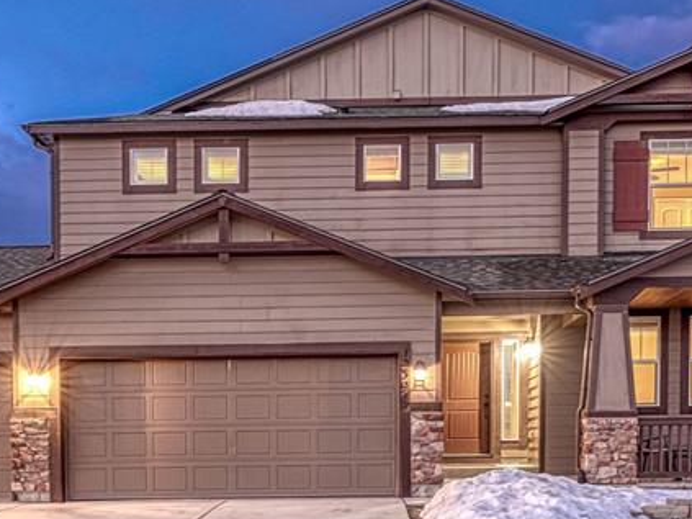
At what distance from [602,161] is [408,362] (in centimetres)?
518

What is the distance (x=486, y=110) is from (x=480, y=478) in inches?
282

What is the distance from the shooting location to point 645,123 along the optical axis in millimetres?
14171

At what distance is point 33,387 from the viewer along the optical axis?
12768 millimetres

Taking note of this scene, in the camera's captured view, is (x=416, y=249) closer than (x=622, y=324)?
No

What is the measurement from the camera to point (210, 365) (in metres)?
12.8

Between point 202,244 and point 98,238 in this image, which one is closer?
point 202,244

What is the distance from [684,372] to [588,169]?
3878 mm

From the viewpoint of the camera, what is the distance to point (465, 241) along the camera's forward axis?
14.5 m

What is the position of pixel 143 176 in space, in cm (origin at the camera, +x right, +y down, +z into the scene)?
(-368, -154, 1507)

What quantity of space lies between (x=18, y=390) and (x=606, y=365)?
8.96m

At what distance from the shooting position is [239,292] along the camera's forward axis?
12.6 m

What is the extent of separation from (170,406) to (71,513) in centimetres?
204

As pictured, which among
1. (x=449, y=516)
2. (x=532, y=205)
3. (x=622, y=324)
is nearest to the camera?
(x=449, y=516)

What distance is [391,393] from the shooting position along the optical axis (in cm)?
1255

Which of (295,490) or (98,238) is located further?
(98,238)

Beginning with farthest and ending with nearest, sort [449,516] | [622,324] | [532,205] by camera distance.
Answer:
[532,205]
[622,324]
[449,516]

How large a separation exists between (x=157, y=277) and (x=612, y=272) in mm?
6966

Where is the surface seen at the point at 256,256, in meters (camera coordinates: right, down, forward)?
(-1.36, -0.06, 12.61)

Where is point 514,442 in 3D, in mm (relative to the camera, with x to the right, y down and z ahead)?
(3201, 3434, 15215)

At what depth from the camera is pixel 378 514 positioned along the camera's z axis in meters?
10.8

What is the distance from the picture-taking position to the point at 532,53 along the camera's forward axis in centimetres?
1568

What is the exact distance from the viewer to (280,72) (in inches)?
631
